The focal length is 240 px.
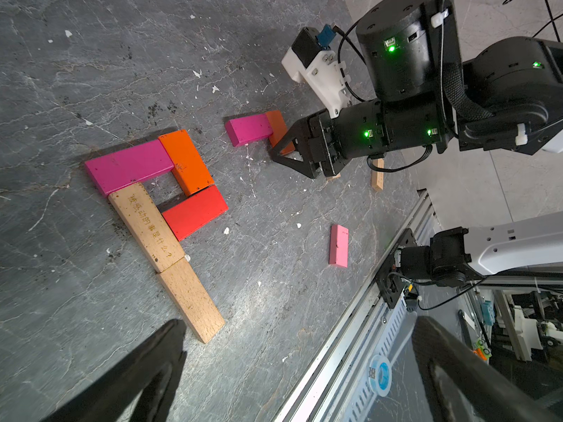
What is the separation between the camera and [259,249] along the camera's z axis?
293mm

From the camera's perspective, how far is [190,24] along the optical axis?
288 millimetres

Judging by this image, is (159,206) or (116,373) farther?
(159,206)

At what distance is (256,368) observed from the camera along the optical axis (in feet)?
0.872

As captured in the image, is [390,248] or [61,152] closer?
[61,152]

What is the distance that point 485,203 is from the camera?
1.964 ft

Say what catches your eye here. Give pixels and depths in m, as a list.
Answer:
- red brick (196, 212): 0.239 m
- orange brick (186, 162): 0.243 m
- magenta brick (130, 166): 0.212 m

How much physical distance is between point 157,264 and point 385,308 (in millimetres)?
392

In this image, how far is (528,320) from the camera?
0.993 meters

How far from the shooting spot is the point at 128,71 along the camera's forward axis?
238mm

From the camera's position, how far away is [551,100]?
0.154 meters

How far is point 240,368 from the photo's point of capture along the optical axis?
0.256 metres

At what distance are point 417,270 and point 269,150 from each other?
0.353m

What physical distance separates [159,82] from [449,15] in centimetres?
26.5

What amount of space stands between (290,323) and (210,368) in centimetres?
10.2

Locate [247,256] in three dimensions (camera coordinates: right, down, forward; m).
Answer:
(-0.039, 0.049, 0.281)

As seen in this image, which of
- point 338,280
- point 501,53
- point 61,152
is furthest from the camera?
point 338,280

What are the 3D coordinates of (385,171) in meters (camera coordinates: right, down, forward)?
(0.188, -0.066, 0.408)
